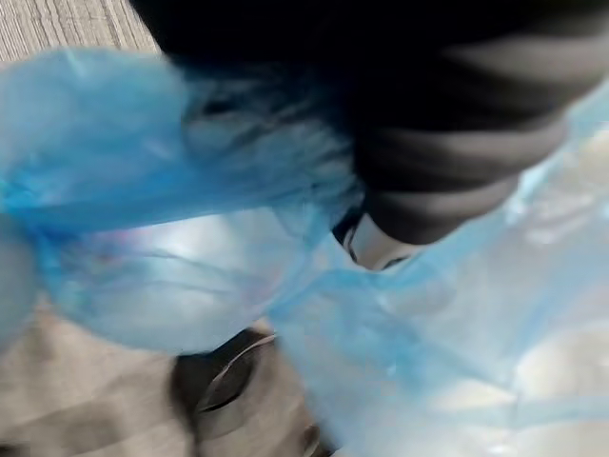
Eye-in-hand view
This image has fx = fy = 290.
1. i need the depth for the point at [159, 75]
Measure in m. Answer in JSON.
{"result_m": 0.063}
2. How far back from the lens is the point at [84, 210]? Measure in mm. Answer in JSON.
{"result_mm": 77}
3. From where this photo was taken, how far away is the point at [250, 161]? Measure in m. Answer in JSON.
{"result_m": 0.077}
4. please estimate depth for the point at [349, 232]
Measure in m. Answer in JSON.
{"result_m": 0.094}
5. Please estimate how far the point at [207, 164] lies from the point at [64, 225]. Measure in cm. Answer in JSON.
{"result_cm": 4.4}
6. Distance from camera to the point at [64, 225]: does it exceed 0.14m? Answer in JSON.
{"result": false}
